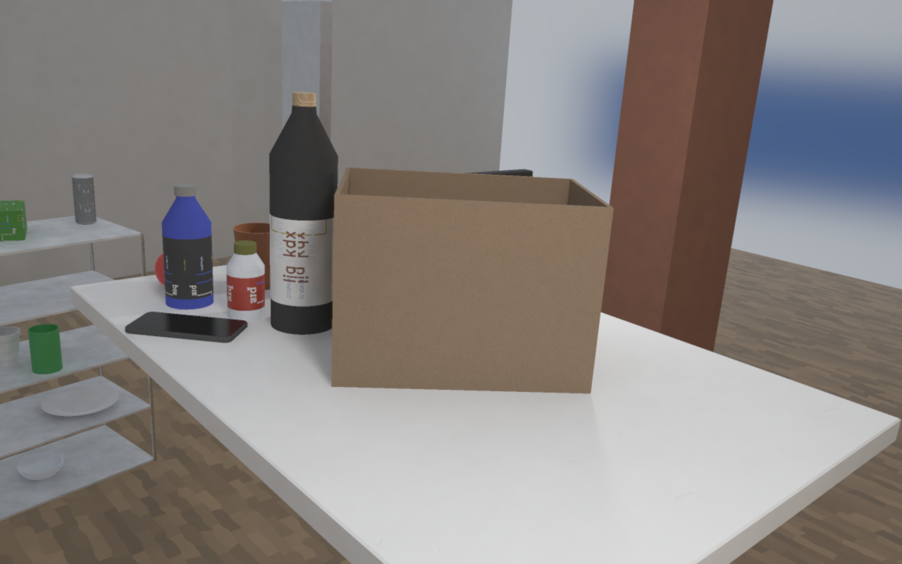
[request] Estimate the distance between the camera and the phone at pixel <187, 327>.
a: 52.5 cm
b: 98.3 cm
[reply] b
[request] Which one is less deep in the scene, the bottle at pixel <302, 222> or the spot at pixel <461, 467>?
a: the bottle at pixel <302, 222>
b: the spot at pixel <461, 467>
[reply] b
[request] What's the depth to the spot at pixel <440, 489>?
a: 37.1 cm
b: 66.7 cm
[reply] b
